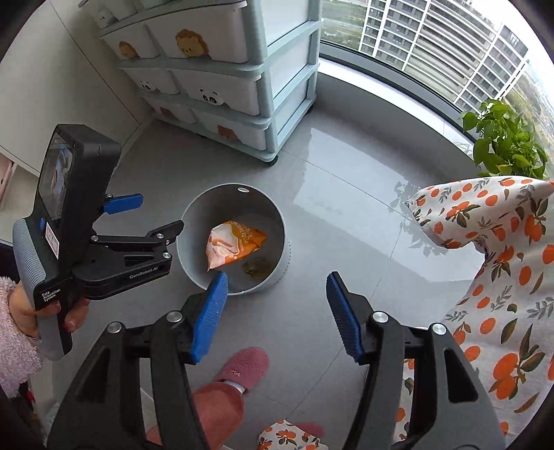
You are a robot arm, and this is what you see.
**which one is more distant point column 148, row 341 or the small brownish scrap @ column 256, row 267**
The small brownish scrap @ column 256, row 267

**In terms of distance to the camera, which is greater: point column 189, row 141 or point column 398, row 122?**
Point column 189, row 141

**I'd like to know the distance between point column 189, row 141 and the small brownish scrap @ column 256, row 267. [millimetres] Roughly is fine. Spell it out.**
Five hundred eighty-six millimetres

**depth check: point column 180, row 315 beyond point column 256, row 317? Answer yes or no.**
No

